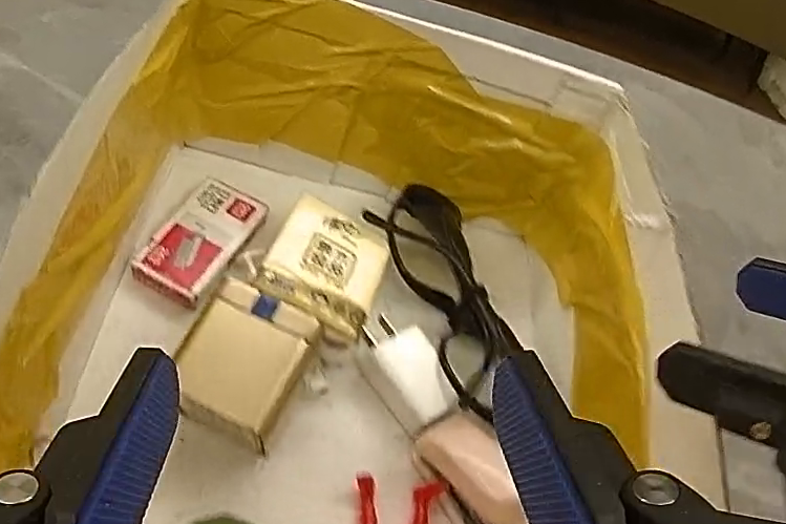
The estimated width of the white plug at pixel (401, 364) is 1.3 inches.
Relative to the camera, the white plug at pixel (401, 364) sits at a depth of 11.0 inches.
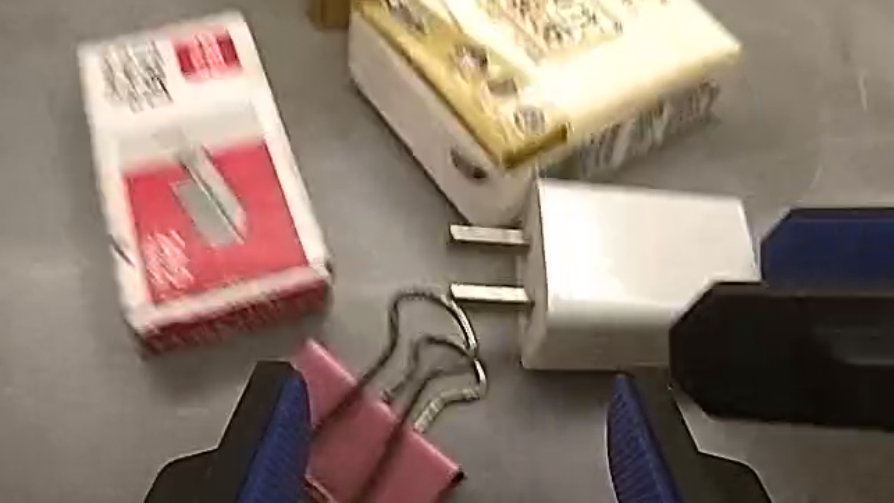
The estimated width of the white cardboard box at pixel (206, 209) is 1.4 inches.
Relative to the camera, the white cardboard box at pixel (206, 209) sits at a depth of 5.8 inches.
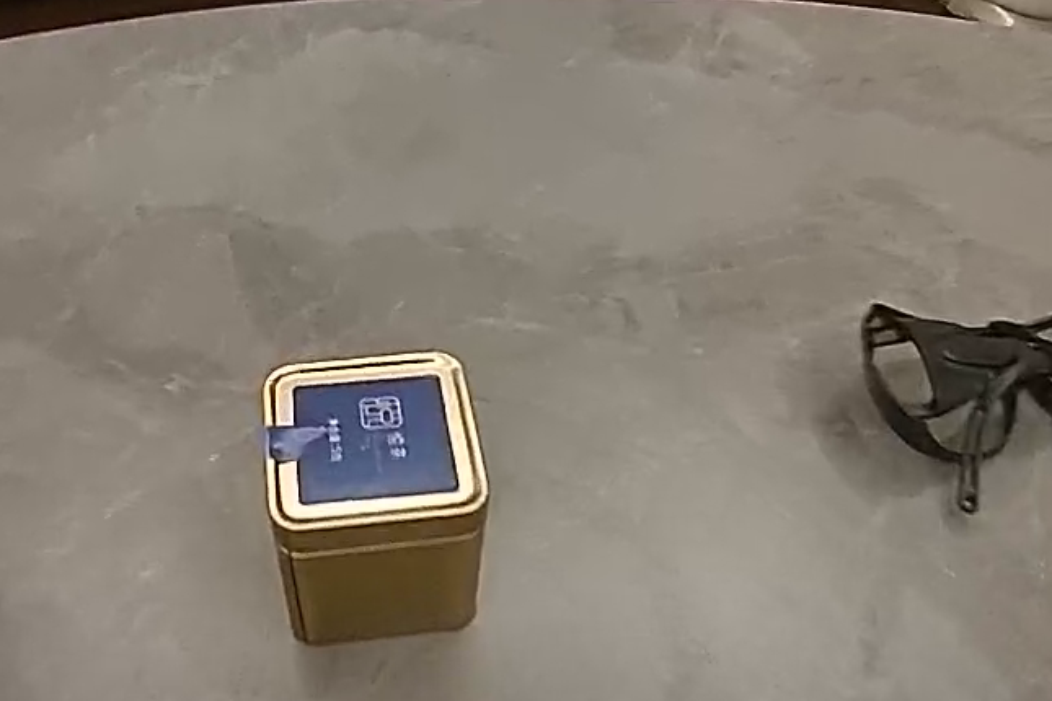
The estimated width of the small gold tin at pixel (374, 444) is 1.8 inches.
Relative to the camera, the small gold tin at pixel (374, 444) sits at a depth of 8.6 inches.
